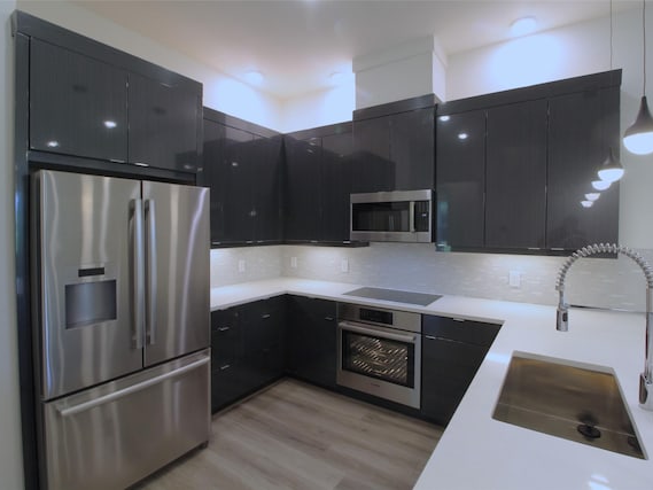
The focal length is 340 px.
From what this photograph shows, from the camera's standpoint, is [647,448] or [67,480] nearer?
[647,448]

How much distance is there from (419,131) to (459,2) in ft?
2.82

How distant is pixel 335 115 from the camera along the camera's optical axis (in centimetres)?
361

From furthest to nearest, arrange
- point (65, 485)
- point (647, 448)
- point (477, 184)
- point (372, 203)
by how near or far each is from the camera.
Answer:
point (372, 203) → point (477, 184) → point (65, 485) → point (647, 448)

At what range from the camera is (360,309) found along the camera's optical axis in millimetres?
2830

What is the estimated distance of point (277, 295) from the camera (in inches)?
126

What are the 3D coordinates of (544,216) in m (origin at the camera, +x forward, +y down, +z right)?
(2.29, -0.20, 1.51)

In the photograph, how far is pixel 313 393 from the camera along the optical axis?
10.3 ft

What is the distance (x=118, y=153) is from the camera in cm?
199

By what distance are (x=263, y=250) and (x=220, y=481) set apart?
2.25 m

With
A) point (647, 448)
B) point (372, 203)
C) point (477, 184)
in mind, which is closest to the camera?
point (647, 448)

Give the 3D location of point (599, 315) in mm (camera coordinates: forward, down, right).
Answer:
(2273, 482, 1882)

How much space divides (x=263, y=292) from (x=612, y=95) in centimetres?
298

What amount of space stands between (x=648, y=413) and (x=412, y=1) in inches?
98.0

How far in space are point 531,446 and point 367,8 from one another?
260cm

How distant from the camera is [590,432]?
1345mm

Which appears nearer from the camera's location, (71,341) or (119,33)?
(71,341)

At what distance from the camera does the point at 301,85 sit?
361 centimetres

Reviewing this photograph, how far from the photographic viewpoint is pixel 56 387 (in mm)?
1694

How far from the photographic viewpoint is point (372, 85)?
9.83 ft

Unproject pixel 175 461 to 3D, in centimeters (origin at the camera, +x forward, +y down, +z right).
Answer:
(223, 142, -99)

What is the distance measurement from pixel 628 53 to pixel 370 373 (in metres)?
3.01
